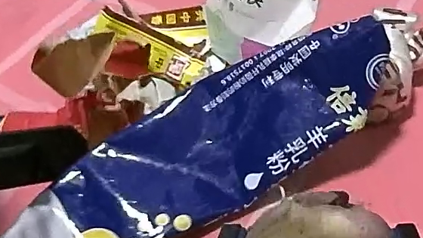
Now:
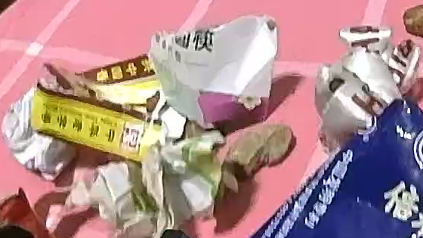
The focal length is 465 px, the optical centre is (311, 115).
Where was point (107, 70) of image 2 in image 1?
[162, 16]
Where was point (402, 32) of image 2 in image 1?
out of view
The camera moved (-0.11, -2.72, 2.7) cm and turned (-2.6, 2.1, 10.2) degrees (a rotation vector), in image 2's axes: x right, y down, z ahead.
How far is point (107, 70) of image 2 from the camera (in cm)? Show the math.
Same point in image 1: (162, 16)
Lens distortion: too large to triangulate
Estimated depth ≈ 20.5 cm
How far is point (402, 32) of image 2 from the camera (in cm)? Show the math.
Same point in image 1: out of view, so can't triangulate
Estimated depth ≈ 20.6 cm
